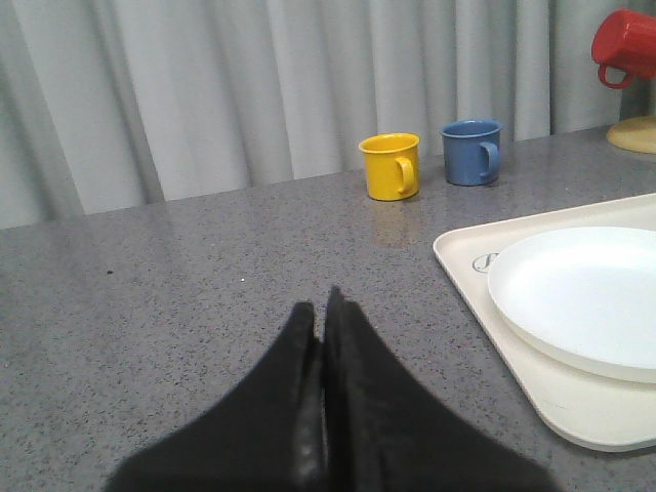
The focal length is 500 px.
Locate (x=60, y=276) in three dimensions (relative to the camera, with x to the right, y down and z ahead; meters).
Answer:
(-0.305, 0.060, 0.577)

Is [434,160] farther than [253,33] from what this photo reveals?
Yes

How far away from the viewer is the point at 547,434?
0.951ft

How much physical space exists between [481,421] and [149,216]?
21.87 inches

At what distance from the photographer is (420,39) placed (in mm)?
723

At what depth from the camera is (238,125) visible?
74.0cm

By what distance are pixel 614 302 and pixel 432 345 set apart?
14.3 cm

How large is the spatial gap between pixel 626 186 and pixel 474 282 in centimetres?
27.1

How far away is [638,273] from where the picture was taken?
0.413m

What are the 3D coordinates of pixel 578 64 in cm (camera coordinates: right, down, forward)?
(37.0, -23.6, 75.0)

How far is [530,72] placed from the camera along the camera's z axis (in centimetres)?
74.3

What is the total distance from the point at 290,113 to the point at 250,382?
0.678m

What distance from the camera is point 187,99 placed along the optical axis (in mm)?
704

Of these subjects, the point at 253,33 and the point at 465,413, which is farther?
the point at 253,33

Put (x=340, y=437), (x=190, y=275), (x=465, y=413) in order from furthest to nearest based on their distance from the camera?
(x=190, y=275)
(x=465, y=413)
(x=340, y=437)

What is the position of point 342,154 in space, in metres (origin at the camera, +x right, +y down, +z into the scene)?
(0.022, -0.107, 0.781)

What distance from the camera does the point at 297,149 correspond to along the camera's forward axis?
75.8 centimetres

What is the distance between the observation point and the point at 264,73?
717 millimetres

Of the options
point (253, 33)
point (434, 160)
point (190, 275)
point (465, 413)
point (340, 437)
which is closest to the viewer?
point (340, 437)

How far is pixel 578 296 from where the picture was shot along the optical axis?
39.6 cm

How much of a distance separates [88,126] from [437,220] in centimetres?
49.3

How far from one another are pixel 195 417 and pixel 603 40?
25.56 inches

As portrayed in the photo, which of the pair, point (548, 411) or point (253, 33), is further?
point (253, 33)
